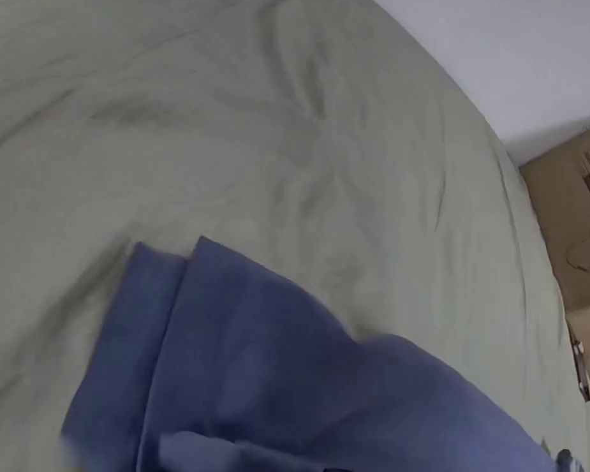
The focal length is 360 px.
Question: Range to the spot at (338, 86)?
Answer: 12.8 inches

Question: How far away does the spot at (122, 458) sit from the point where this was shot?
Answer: 3.4 inches

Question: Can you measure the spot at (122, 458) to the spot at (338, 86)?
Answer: 12.9 inches

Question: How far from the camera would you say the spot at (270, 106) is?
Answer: 9.1 inches

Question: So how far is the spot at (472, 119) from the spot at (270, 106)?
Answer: 30.8 inches

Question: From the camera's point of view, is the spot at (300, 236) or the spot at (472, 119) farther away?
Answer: The spot at (472, 119)

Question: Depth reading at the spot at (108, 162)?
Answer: 5.3 inches

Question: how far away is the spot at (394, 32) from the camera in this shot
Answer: 29.1 inches

